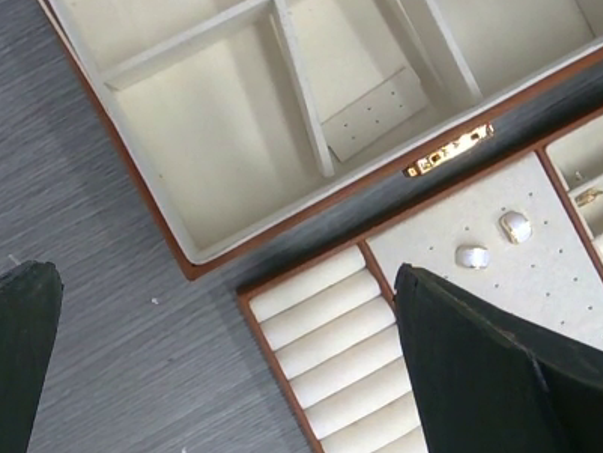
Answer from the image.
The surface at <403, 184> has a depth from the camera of 0.288 m.
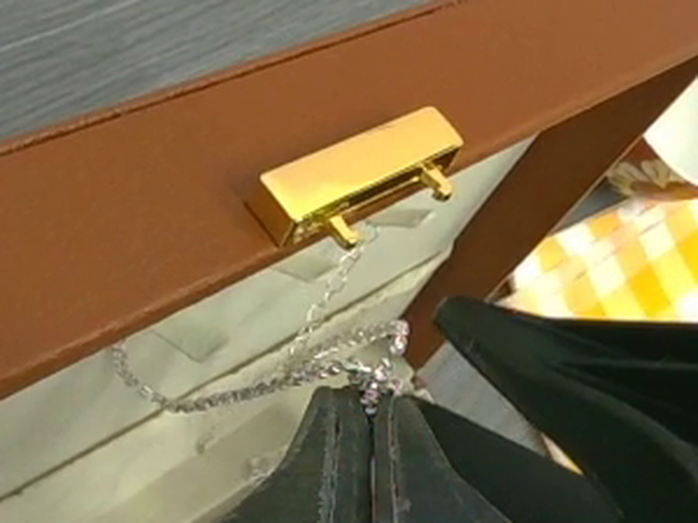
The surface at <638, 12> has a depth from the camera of 0.173 m.
